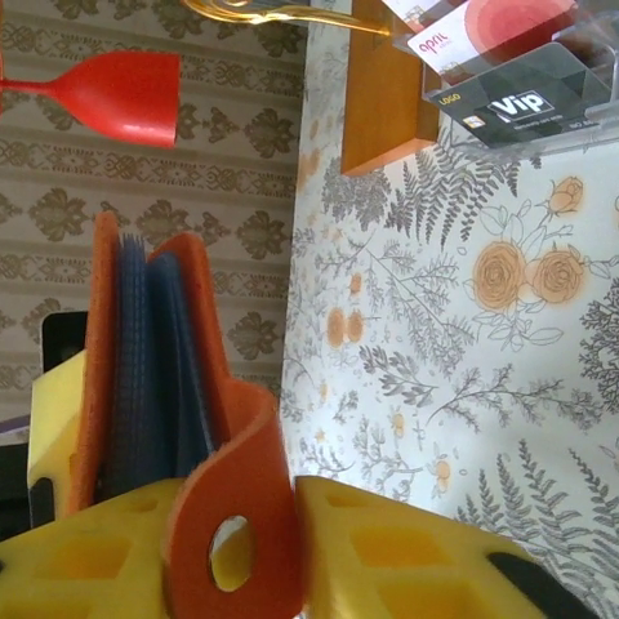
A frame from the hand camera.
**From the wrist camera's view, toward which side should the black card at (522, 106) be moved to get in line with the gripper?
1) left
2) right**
1

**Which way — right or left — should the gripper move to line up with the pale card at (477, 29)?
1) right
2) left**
1

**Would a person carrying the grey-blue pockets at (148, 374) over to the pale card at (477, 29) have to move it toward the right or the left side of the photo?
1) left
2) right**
2

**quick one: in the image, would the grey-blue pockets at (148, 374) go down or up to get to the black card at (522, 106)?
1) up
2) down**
1

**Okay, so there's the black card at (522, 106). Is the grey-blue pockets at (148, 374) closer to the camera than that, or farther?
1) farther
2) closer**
2

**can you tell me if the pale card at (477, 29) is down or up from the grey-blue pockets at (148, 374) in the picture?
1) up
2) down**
1

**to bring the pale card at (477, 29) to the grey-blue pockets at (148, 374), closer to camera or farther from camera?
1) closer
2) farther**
1

